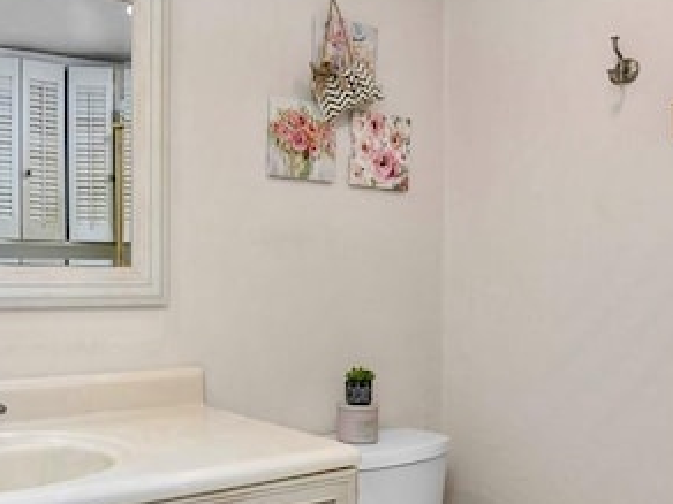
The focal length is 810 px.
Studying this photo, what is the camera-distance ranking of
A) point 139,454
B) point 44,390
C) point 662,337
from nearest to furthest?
point 139,454, point 44,390, point 662,337

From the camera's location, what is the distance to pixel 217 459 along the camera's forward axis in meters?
1.39

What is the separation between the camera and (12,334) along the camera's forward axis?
5.49ft

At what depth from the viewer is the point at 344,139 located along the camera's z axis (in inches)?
89.1

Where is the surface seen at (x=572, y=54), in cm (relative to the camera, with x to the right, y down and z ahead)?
(60, -51, 222)

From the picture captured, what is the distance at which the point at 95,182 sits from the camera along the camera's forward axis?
5.90 ft

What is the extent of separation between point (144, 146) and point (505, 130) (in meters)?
1.05

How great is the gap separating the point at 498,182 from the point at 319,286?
23.8 inches

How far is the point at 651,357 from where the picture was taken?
6.72 ft

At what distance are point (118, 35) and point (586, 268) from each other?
130 cm

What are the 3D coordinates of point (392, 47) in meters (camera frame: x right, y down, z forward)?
(0.15, -0.59, 2.39)

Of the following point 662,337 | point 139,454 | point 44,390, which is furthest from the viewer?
point 662,337

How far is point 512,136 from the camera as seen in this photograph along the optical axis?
235 centimetres

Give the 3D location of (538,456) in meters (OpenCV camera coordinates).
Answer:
(0.53, 0.56, 2.27)

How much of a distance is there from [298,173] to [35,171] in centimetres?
71

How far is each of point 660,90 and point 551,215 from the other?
1.31ft

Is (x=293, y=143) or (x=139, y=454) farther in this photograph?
(x=293, y=143)

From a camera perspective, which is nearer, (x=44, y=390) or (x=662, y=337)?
(x=44, y=390)

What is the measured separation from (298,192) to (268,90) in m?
0.28

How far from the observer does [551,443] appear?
2.24 m

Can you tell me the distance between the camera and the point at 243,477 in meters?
1.34

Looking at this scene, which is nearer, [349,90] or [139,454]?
[139,454]

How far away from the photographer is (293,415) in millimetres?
2131
